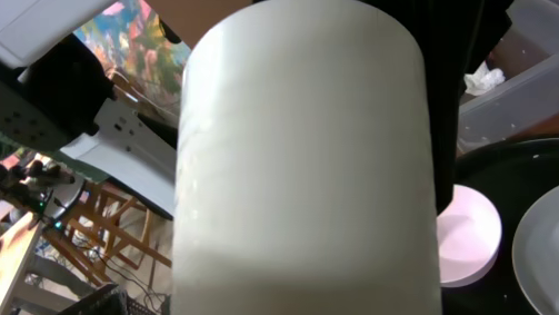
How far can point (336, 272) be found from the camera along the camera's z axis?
6.3 centimetres

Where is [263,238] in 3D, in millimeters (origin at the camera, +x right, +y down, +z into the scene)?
(-3, 15, 66)

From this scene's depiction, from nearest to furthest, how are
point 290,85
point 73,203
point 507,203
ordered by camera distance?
1. point 290,85
2. point 507,203
3. point 73,203

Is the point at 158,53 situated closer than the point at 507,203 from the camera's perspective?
No

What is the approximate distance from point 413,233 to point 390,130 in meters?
0.021

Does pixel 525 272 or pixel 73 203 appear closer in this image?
pixel 525 272

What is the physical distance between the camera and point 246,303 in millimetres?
64

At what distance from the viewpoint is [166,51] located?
2206 millimetres

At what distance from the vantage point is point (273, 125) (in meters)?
0.073

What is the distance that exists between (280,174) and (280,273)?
1.8 centimetres

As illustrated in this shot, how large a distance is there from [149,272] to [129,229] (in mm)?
328

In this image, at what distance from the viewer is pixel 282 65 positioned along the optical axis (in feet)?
0.253

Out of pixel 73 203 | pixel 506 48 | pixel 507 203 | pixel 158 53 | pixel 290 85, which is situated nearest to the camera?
pixel 290 85

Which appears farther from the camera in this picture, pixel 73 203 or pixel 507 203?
pixel 73 203

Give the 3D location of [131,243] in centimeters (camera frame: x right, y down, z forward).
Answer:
(-82.0, 47.4, 195.2)

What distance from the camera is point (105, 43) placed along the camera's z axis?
2116 millimetres

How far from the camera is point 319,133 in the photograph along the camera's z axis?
7.2 centimetres

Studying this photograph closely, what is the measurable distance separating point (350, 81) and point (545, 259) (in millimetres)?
401

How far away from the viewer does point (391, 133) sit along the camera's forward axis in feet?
0.251

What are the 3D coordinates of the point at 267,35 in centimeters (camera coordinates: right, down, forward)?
(-0.3, -2.7, 8.0)

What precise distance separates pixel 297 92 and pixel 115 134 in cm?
31.1

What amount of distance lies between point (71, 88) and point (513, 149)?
1.601ft

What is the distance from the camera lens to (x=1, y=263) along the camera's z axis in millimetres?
1348
